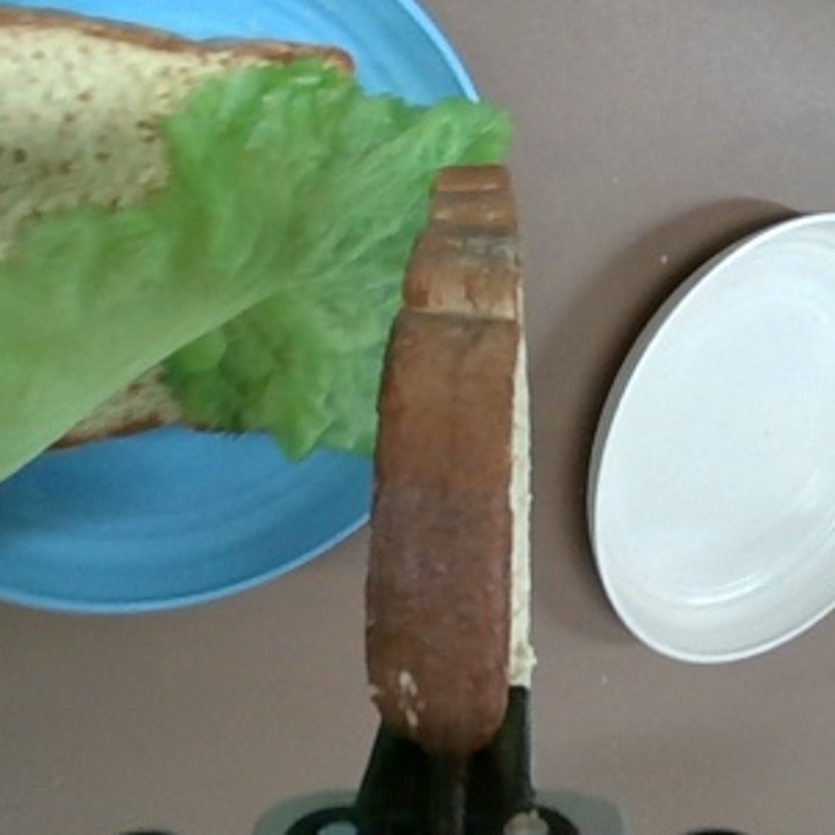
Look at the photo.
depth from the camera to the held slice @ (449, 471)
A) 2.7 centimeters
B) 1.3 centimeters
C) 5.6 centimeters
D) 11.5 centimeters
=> D) 11.5 centimeters
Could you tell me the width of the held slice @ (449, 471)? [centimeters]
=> 1.6 centimeters
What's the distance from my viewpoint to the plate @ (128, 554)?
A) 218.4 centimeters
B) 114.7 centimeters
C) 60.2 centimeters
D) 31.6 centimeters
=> D) 31.6 centimeters
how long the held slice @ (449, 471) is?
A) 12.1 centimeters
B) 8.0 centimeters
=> B) 8.0 centimeters
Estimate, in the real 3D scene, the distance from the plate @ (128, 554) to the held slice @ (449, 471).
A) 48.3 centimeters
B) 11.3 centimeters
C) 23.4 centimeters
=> C) 23.4 centimeters
